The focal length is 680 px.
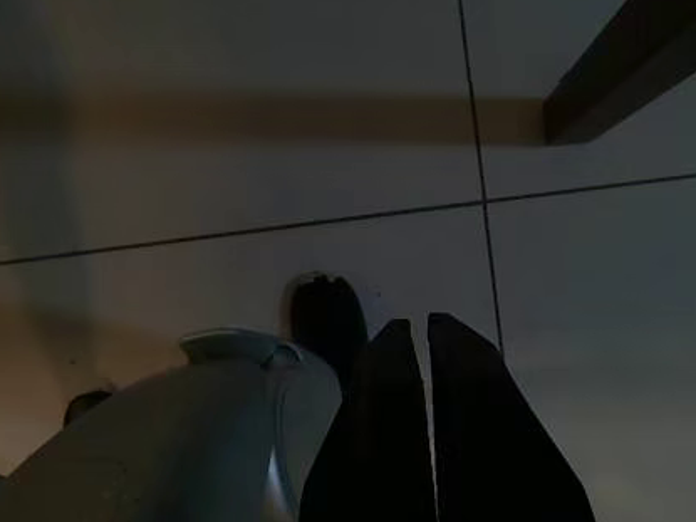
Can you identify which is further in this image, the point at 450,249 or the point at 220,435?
the point at 450,249

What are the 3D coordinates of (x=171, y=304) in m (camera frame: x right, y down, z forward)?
(-0.177, 0.044, 0.676)

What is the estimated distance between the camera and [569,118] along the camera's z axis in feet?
1.82

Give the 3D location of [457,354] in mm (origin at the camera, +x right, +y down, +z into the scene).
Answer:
(15, 13, 89)

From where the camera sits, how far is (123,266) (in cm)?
68.1

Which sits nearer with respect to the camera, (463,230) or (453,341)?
(453,341)

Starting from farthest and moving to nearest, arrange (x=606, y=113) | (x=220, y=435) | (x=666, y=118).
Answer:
(x=666, y=118) → (x=606, y=113) → (x=220, y=435)

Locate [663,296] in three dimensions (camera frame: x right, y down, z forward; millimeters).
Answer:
(304, 34, 641)

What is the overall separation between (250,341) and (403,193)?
1.224ft

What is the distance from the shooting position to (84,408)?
666 millimetres

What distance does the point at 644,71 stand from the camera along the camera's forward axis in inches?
16.05

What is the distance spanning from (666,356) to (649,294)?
0.06 meters

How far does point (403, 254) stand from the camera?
657 mm

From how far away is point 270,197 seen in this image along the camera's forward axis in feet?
2.19

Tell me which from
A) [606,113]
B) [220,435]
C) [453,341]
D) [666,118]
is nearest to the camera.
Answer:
[453,341]

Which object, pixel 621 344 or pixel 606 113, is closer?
pixel 606 113

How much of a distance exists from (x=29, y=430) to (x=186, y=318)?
0.21 meters

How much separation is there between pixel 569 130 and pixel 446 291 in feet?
0.62

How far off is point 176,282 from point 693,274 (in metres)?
0.51

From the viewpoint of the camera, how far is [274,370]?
303 mm

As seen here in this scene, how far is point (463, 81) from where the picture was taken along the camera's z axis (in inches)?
25.72

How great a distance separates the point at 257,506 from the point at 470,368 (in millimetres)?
157

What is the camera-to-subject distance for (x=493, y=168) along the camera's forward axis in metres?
0.65
